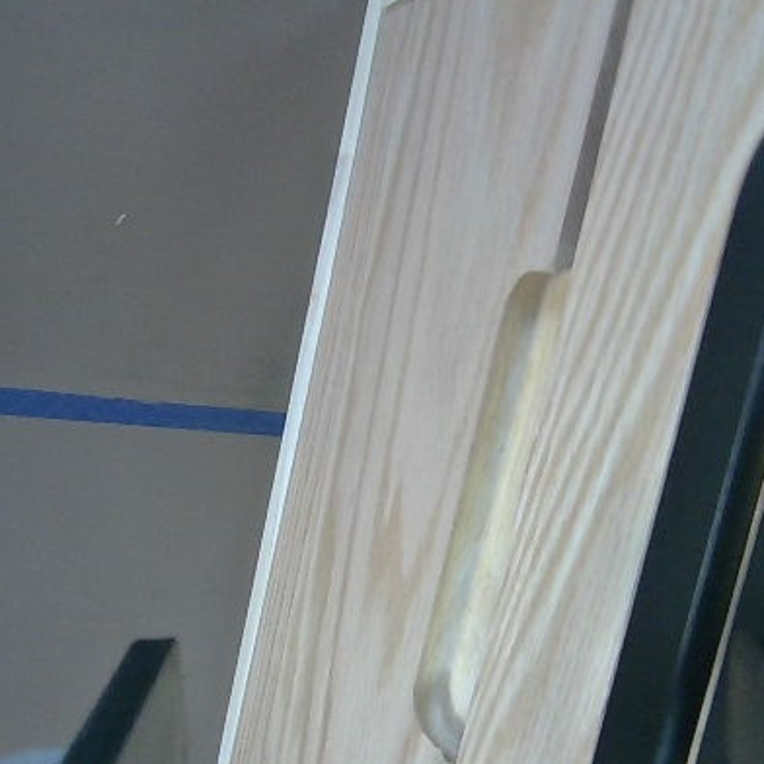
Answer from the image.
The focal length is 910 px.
**Question:** I need to point straight at the long black metal bar handle at (694, 564). How much left/right, how much up/down? Answer in a sentence.
**Answer:** The sideways and vertical offset from the gripper's axis to the long black metal bar handle at (694, 564) is 32 mm right and 28 mm up.

